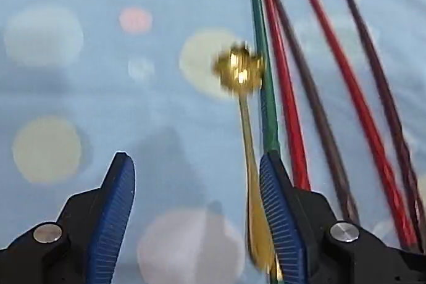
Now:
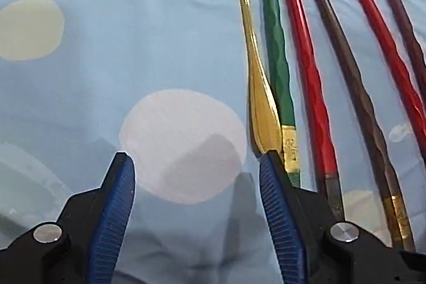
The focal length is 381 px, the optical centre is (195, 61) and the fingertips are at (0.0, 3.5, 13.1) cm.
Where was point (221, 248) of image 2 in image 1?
out of view
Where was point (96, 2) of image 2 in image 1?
[108, 123]
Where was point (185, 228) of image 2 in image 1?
out of view
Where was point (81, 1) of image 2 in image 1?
[94, 121]
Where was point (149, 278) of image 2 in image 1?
out of view
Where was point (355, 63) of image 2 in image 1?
[345, 172]
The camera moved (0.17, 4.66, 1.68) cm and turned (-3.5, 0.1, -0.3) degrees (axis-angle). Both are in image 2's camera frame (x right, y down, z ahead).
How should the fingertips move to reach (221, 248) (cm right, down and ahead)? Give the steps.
In image 1: out of view, so can't triangulate
Depth by eye ≈ 12.5 cm
Right of the camera ≈ 0.9 cm
Down from the camera ≈ 6.7 cm
Offset = (right, down, depth) - fingertips = (0.9, 6.7, 12.5) - (0.0, 3.5, 13.1) = (0.9, 3.2, -0.6) cm
If I closed now, would that point be between the fingertips? no
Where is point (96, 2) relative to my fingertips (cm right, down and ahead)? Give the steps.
In image 1: (108, 123)
Lens distortion: small
Without the rotation = (108, 123) rotated by (3.5, -0.1, 0.3) degrees = (108, 99)
Parallax in y = 99 - 2 = 97 px
Pixels from centre = 99 - 61 = 38 px
Depth = (focal length · move down - pixels from centre · move ahead) / parallax = (381 · 4.66 - 38 · 1.68) / 97 = (1775.46 - 63.84) / 97 = 1711.62 / 97 = 17.6 cm
Right of the camera ≈ -4.8 cm
Down from the camera ≈ -2.8 cm
Offset = (right, down, depth) - fingertips = (-4.8, -2.8, 17.6) - (0.0, 3.5, 13.1) = (-4.8, -6.3, 4.5) cm
If I closed now, would that point be between the fingertips? no
